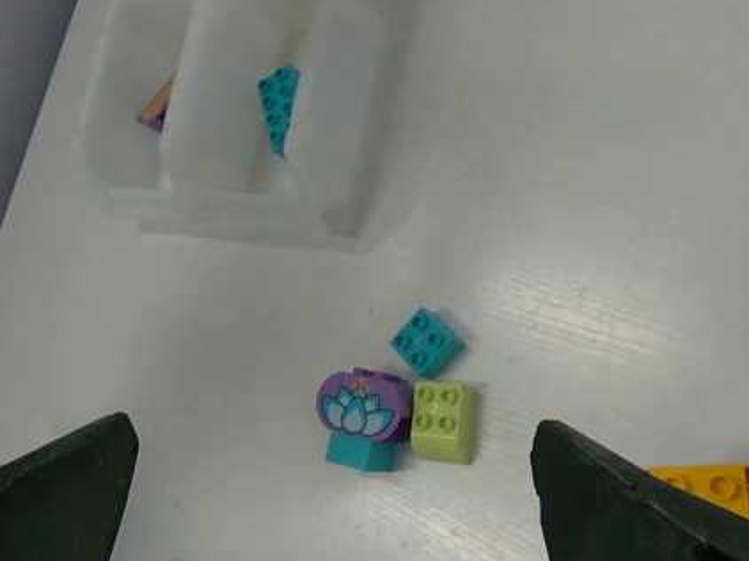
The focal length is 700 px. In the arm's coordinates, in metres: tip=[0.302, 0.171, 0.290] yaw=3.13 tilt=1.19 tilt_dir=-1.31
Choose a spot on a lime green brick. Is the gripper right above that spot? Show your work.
Lime green brick: pixel (441, 412)
Spot straight below the gripper: (630, 483)
Gap right in the picture ~ -0.100 m
Gap up in the picture ~ 0.043 m
Picture right, in the arm's axes = (cos(yaw), sin(yaw)) = (cos(3.13), sin(3.13)) = (-1.000, 0.012)
Picture up, in the arm's axes = (-sin(yaw), cos(yaw)) = (-0.012, -1.000)
Move = gap right * picture right + gap up * picture up = -0.100 * (-1.000, 0.012) + 0.043 * (-0.012, -1.000) = (0.099, -0.044) m
New position = tip + move = (0.302, 0.171) + (0.099, -0.044) = (0.401, 0.127) m
Length of the move = sqrt(0.099**2 + (-0.044)**2) = 0.108 m
Lined up (within 0.02 m)? 0.108 >= 0.02, so no
